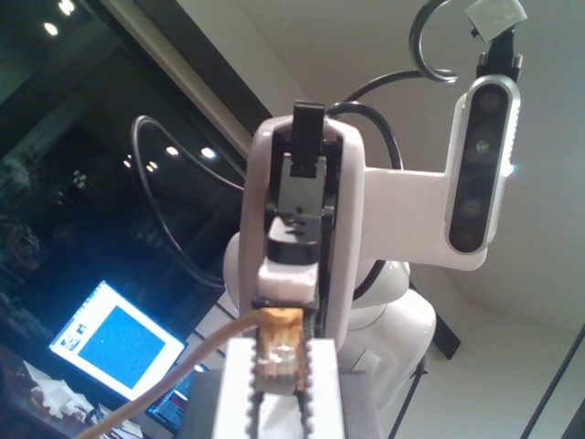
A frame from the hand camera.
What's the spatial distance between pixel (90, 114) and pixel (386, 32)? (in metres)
About 1.53 m
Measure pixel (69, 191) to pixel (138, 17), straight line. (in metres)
About 0.91 m
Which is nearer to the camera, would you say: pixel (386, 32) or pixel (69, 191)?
Pixel (386, 32)
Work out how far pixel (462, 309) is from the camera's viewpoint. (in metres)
About 3.58 m
